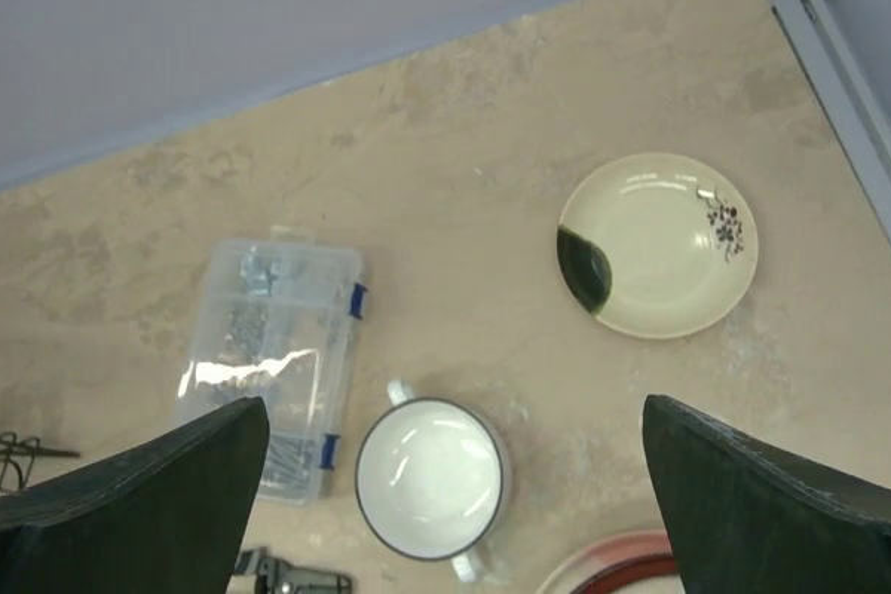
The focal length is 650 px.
[request] The gripper must shift which way to line up with the small patterned plate at column 655, row 226, left or right?
[reply] Right
[request] Compute the depth of the small patterned plate at column 655, row 226 in camera coordinates. Round it.
[reply] 0.52m
